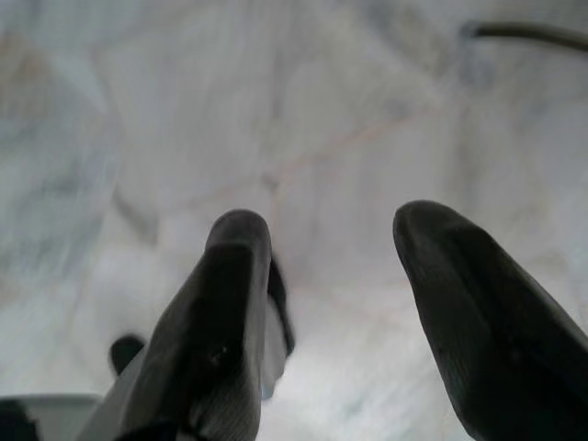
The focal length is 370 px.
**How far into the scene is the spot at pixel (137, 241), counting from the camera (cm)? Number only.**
65.0

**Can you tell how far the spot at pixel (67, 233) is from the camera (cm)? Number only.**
65.0

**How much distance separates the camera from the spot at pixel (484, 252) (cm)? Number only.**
7.0

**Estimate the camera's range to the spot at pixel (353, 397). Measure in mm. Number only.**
656

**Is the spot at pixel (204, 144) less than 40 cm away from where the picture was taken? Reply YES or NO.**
NO

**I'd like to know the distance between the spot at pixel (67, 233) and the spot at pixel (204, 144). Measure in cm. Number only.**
28.8

